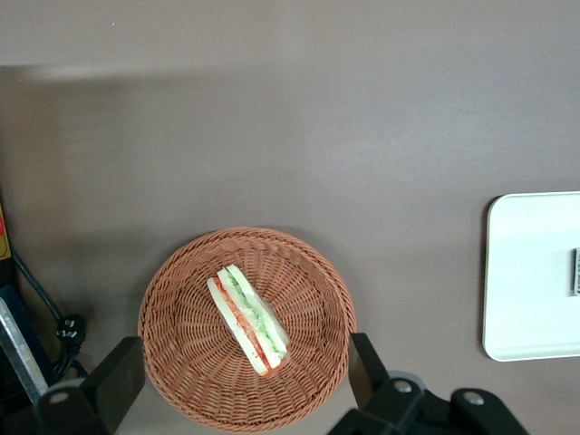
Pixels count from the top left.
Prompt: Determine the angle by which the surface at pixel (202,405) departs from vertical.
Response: Roughly 30°

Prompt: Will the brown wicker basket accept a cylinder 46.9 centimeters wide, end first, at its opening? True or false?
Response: False

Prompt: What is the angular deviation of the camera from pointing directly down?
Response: Roughly 7°

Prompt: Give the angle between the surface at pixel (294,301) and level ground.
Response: Roughly 5°

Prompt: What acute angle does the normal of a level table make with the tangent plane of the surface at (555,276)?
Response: Roughly 89°

